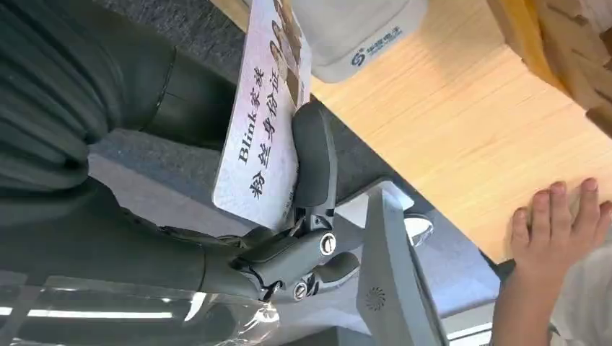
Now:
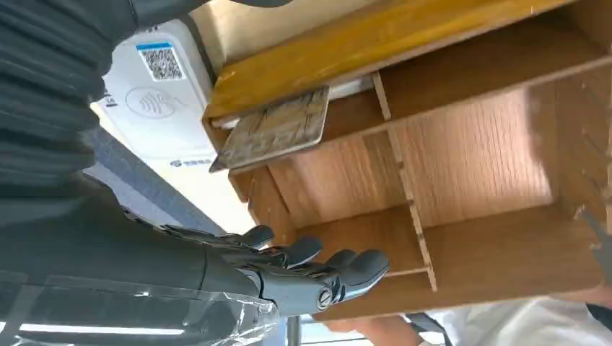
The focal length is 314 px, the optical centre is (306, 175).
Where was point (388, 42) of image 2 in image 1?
out of view
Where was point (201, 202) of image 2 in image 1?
[369, 133]
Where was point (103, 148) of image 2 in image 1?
[199, 186]
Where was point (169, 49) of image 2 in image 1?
out of view
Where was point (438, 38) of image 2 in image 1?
out of view
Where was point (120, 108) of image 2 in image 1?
out of view
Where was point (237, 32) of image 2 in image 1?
out of view
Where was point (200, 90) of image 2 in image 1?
out of view
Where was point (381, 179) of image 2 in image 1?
out of view
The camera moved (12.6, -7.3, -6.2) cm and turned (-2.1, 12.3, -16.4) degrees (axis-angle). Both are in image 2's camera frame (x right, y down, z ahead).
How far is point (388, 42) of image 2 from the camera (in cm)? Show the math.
Match in image 1: out of view, so can't triangulate
Depth ≈ 15.5 cm
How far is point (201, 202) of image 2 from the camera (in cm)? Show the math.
Match in image 1: (369, 133)
Lens distortion: small
Without the rotation = (369, 133) rotated by (2.1, -12.3, 16.4) degrees = (312, 132)
Disparity in x = 312 − 201 = 111 px
Pixels from centre = 312 − 306 = 6 px
Depth = (focal length × move right − pixels from centre × move ahead) ÷ disparity = (314 × 12.6 − 6 × (-6.2)) ÷ 111 = (3956.4 − (-37.2)) ÷ 111 = 3993.6 ÷ 111 = 36.0 cm
